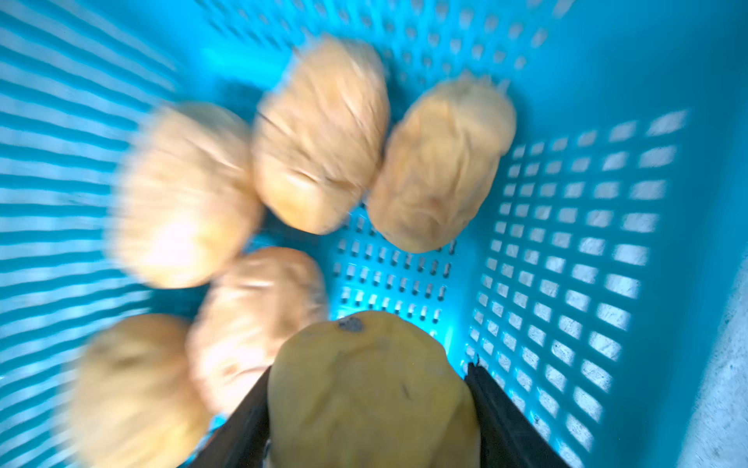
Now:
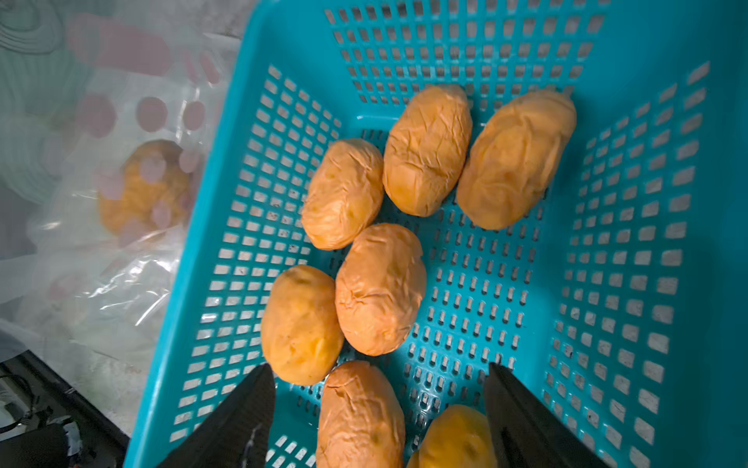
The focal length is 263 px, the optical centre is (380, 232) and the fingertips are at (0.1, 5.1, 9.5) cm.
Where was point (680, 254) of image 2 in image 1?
[625, 317]
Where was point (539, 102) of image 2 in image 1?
[481, 109]
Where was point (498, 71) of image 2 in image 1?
[428, 34]
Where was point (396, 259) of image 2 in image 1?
[286, 310]
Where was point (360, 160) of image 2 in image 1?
[217, 155]
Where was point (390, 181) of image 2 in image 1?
[268, 190]
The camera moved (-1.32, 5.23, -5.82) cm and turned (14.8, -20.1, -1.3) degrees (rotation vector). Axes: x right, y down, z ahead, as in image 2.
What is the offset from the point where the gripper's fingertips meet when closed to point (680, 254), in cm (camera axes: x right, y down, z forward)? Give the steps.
Match in image 1: (625, 317)
Lens distortion: small
Without the rotation = (625, 317) rotated by (-14.8, 20.1, 1.3) degrees = (996, 515)
Disparity in x = 996 - 680 = 316 px
Pixels from centre = 996 - 380 = 616 px
Depth = (focal length · move right - pixels from centre · move ahead) / disparity = (263 · (-1.32) - 616 · (-5.82)) / 316 = (-347.16 - (-3585.12)) / 316 = 3237.96 / 316 = 10.2 cm
Right of the camera = (x - centre x) · depth / focal length = (680 - 380) · 10.2 / 263 = 11.6 cm
Down from the camera = (y - centre y) · depth / focal length = (254 - 232) · 10.2 / 263 = 0.9 cm
From the fingertips = (right, down, depth) - fingertips = (11.6, 0.9, 10.2) - (0.1, 5.1, 9.5) = (11.5, -4.2, 0.7) cm
Between the fingers? no
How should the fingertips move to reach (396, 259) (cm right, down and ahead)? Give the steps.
Match in image 1: (286, 310)
Lens distortion: small
Without the rotation = (286, 310) rotated by (-14.8, 20.1, 1.3) degrees = (375, 383)
Disparity in y = 383 - 259 = 124 px
Pixels from centre = 383 - 232 = 151 px
Depth = (focal length · move down - pixels from centre · move ahead) / disparity = (263 · 5.23 - 151 · (-5.82)) / 124 = (1375.49 - (-878.82)) / 124 = 2254.31 / 124 = 18.2 cm
Right of the camera = (x - centre x) · depth / focal length = (396 - 380) · 18.2 / 263 = 1.1 cm
Down from the camera = (y - centre y) · depth / focal length = (259 - 232) · 18.2 / 263 = 1.9 cm
From the fingertips = (right, down, depth) - fingertips = (1.1, 1.9, 18.2) - (0.1, 5.1, 9.5) = (1.0, -3.2, 8.7) cm
Between the fingers? no
